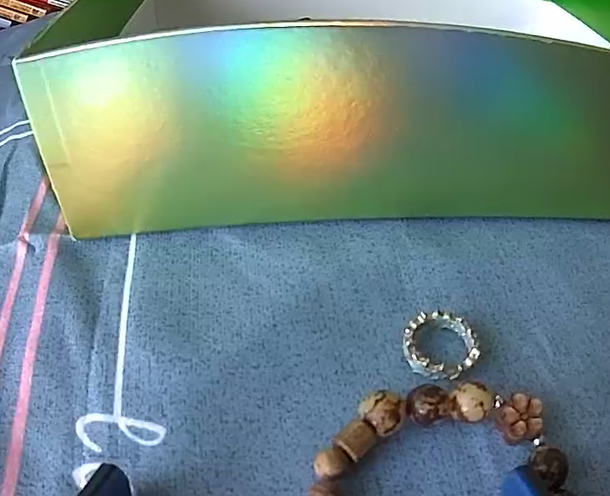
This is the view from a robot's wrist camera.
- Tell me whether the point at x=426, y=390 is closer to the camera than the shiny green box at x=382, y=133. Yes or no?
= yes
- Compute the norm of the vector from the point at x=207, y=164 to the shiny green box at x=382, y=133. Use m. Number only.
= 0.054
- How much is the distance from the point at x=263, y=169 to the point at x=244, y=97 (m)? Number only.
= 0.026
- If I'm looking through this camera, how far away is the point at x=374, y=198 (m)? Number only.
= 0.174
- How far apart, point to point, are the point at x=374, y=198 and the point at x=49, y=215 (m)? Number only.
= 0.125
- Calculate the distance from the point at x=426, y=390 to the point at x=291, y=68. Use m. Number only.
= 0.094
